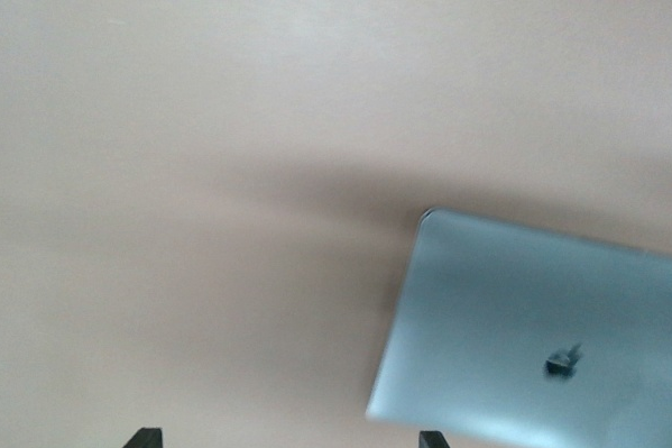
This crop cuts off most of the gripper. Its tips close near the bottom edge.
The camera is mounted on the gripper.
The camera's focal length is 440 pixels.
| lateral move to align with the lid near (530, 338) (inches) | right: 7.6 |
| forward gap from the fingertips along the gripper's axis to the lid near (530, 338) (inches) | 8.4 |
